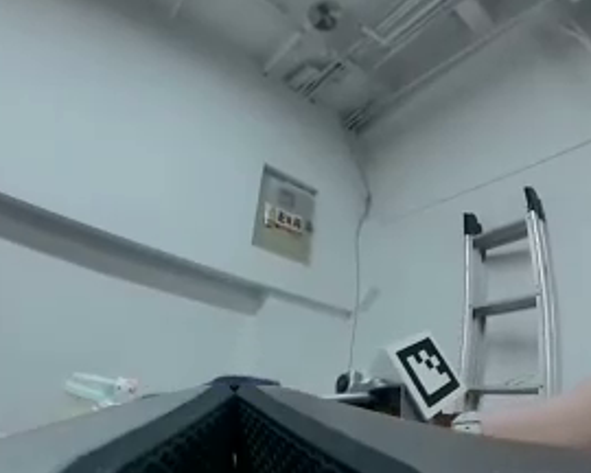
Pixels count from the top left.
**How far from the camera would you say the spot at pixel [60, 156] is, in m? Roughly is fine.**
1.29 metres

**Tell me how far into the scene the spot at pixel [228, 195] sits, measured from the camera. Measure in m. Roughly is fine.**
1.90 metres

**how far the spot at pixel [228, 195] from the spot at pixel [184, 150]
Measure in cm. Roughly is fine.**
37 centimetres

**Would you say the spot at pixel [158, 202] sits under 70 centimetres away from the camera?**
No

